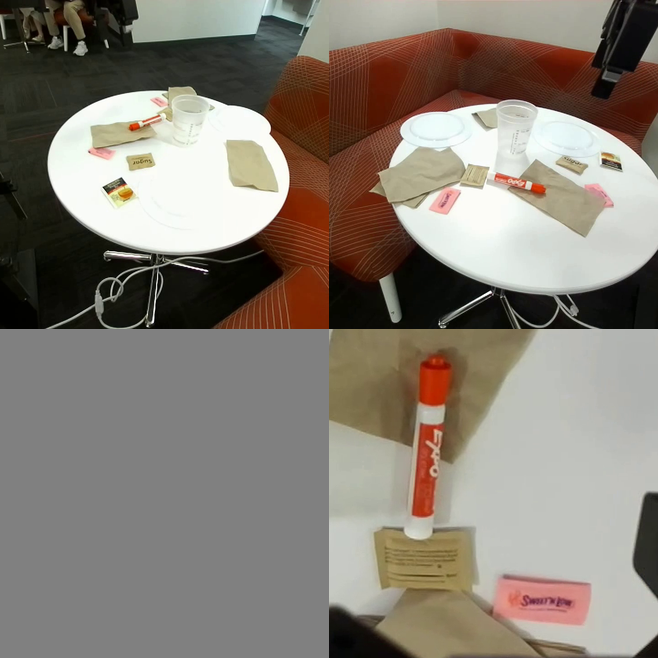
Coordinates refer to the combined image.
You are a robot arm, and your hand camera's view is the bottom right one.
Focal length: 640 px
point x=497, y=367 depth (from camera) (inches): 15.1
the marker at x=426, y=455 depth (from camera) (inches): 15.3
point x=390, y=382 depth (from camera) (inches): 14.8
